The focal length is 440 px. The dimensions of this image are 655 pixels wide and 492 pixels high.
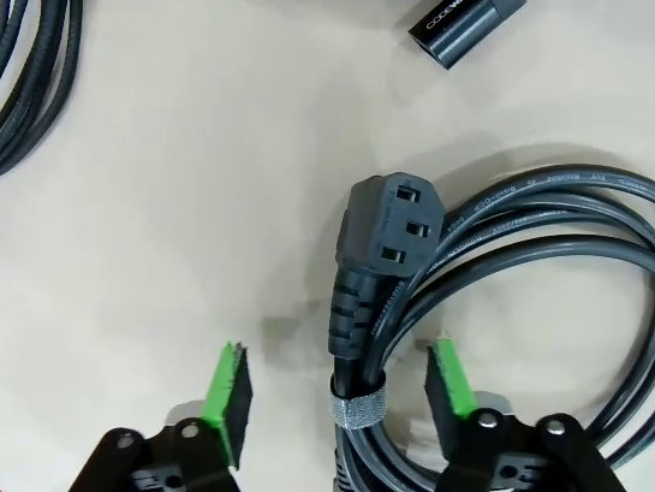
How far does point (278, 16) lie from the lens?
0.366 ft

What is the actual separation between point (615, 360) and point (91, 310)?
0.22 m

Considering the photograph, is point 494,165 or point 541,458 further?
point 494,165

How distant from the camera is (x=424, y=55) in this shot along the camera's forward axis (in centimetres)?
11.3

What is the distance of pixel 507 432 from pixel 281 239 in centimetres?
8.9

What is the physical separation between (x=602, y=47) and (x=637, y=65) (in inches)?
0.57

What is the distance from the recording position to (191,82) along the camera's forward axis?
0.12m

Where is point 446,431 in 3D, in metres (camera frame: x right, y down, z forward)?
(0.033, 0.051, 0.110)

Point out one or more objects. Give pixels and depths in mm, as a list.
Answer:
- three-slot plug (382, 243): 107 mm
- strap (357, 413): 129 mm

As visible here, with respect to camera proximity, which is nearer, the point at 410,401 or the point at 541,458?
the point at 541,458

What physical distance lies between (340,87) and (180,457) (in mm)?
105

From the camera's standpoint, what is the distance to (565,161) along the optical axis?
0.12m

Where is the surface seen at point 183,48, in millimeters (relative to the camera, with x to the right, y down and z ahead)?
(-44, -59, 117)

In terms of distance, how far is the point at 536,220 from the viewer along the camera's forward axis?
0.12 m

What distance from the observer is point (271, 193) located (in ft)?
0.44

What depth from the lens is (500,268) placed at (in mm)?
128

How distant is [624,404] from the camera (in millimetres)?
154

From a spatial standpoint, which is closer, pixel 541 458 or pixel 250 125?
pixel 541 458
